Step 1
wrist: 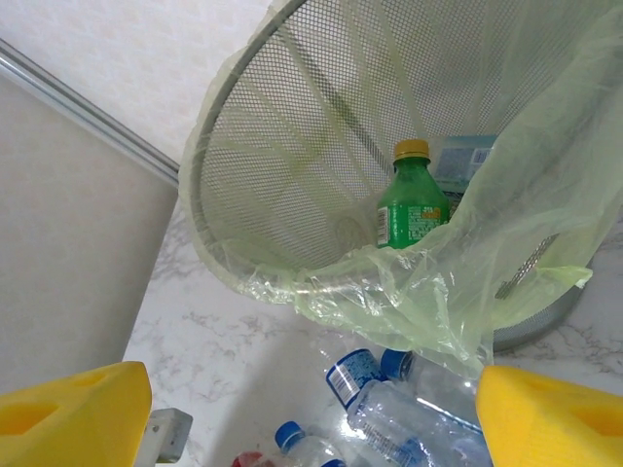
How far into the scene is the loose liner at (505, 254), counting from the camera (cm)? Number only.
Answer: 13.1
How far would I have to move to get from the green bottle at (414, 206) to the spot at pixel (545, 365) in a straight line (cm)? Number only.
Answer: 19.4
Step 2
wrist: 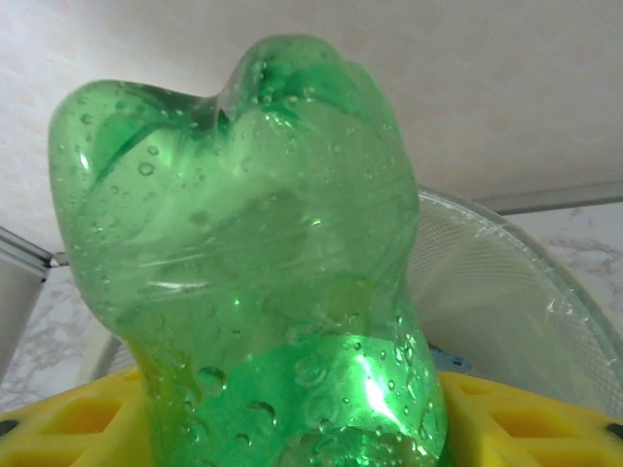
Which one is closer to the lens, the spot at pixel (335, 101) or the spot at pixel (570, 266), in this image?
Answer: spot at pixel (335, 101)
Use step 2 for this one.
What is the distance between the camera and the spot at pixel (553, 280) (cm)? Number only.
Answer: 16.4
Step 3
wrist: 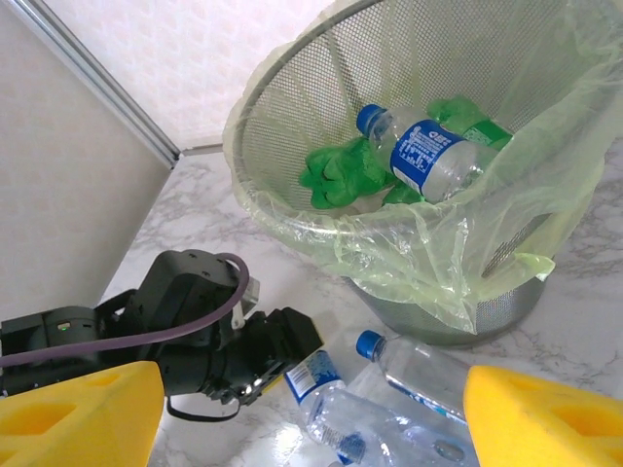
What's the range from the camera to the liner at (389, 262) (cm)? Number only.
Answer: 20.4
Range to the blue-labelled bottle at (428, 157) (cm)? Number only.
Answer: 30.1
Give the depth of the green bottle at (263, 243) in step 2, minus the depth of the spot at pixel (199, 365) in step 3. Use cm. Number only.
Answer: -25.4
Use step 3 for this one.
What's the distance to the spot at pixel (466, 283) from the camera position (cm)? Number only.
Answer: 18.9
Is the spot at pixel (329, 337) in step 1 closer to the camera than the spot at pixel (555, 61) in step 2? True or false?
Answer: False
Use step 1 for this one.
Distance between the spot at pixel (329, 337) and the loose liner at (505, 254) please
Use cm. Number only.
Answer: 37.2
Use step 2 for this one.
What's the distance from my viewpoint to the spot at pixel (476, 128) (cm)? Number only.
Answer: 41.2
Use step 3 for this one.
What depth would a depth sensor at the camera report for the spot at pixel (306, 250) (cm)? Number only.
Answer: 24.4
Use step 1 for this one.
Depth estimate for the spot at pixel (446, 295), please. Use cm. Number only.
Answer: 13.1
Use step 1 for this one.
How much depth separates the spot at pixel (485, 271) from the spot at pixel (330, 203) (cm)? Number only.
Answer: 26.9
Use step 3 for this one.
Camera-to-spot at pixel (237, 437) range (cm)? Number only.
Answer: 46.6
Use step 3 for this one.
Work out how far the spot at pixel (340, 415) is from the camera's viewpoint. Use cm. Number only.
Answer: 35.2
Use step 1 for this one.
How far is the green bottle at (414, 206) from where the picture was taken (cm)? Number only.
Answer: 30.7
